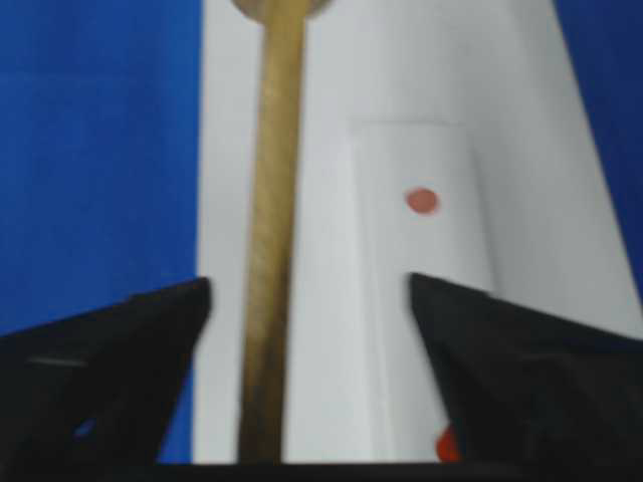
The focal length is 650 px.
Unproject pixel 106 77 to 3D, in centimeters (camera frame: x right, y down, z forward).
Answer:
(-11.7, -9.4, 35.6)

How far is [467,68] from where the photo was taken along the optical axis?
37.5cm

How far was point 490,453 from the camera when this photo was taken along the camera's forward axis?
0.390 ft

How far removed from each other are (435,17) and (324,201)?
141 mm

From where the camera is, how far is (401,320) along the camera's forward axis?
11.93 inches

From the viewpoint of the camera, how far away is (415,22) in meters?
0.39

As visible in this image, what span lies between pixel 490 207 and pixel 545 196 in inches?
1.24

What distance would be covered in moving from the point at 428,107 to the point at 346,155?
0.06 metres

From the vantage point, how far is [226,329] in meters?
0.31

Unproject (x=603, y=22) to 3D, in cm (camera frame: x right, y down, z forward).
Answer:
(17.0, -13.6, 39.1)

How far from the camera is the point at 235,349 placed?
31.1 centimetres

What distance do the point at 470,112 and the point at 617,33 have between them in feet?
0.36

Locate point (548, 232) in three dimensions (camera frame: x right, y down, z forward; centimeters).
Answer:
(11.8, -0.8, 34.0)

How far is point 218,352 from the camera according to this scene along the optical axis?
1.013 ft

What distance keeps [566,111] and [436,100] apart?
0.242 ft

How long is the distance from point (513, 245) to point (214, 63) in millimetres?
192

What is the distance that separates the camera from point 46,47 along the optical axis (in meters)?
0.36

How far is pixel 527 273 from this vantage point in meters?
0.33
